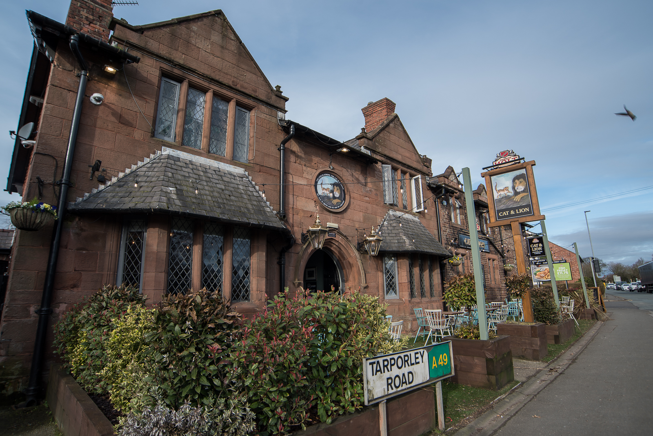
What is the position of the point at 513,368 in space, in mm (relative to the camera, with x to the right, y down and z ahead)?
(4149, 3335, 7465)

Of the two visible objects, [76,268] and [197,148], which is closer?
[76,268]

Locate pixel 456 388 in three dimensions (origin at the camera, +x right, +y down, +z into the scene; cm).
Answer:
(244, 318, 630)

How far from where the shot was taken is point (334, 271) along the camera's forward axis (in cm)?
1217

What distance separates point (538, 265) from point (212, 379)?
2419 centimetres

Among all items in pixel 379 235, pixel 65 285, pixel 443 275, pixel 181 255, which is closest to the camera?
pixel 65 285

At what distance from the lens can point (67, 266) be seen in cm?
612

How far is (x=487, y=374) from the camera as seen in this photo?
620cm

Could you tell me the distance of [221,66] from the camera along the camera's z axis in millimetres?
9203

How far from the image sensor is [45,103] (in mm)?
6418

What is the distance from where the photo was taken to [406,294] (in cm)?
1228

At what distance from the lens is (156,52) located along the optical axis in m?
7.99

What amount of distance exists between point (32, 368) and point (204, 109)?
6.47m

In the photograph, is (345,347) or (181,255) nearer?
(345,347)

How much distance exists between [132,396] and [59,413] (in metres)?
1.85

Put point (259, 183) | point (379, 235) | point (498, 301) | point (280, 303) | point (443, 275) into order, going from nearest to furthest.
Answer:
point (280, 303), point (259, 183), point (379, 235), point (443, 275), point (498, 301)

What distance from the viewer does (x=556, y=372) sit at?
25.1ft

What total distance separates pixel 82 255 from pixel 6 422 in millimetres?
2679

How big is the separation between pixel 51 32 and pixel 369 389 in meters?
8.32

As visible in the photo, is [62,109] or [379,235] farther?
[379,235]

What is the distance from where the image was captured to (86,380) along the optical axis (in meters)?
4.52

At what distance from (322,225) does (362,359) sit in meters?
6.88

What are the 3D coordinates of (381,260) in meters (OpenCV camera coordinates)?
(2.01, 1.54, 12.24)
